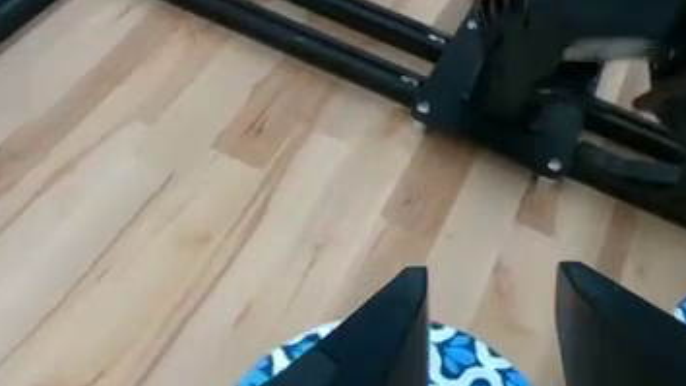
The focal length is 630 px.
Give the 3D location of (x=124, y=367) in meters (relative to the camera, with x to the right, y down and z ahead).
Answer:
(-0.122, 0.099, 0.378)

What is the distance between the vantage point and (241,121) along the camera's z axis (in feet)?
1.57

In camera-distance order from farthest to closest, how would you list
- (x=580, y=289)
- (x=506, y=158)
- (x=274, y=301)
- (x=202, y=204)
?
(x=506, y=158)
(x=202, y=204)
(x=274, y=301)
(x=580, y=289)

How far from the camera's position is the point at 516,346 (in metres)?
0.39

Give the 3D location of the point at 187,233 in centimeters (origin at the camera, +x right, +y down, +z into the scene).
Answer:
(-9.9, 2.6, 42.6)

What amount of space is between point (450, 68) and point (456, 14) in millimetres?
100

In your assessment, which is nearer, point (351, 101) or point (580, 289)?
point (580, 289)

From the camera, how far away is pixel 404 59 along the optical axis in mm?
517

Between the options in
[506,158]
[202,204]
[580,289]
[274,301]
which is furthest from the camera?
[506,158]

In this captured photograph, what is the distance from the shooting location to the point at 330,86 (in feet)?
1.65

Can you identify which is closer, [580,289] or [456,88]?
[580,289]

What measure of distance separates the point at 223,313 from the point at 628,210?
0.986ft

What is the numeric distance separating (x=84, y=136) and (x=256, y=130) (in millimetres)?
116

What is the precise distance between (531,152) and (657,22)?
0.26 metres

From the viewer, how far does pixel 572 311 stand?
3.55 inches

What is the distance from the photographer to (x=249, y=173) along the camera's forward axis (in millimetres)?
455

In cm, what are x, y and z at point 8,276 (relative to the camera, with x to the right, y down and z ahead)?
(-19.7, 5.0, 40.6)

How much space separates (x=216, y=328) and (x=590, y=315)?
1.100 ft

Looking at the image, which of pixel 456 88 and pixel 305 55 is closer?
pixel 456 88

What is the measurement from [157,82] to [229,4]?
9.1cm

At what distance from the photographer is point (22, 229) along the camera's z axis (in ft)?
1.39

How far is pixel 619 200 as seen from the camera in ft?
1.50

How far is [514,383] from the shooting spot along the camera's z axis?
32.1cm
